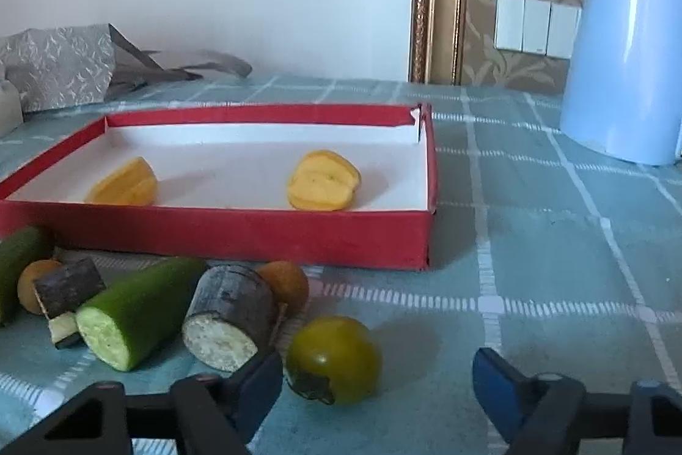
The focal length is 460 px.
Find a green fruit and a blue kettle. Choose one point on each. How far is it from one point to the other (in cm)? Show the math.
Green fruit: at (335, 358), depth ≈ 15.1 cm
Blue kettle: at (634, 103), depth ≈ 39.2 cm
Gap across the image ≈ 32.7 cm
Depth gap = 39.2 − 15.1 = 24.1 cm
Distance = √(gap across the image² + depth gap²) = √(32.7² + 24.1²) = 40.6 cm
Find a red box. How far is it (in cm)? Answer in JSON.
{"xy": [389, 142], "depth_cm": 38.3}
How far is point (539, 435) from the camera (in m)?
0.069
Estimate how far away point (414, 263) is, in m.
0.233
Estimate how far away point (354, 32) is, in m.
0.756
